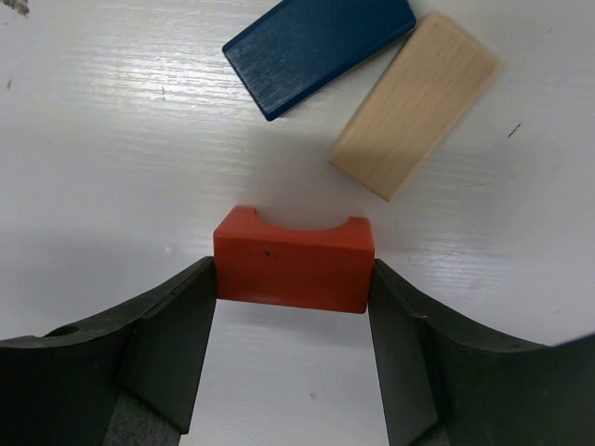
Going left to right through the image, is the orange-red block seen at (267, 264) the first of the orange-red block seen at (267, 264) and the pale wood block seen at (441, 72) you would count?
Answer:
Yes.
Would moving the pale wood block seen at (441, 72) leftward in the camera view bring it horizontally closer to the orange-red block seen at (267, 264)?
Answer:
Yes.
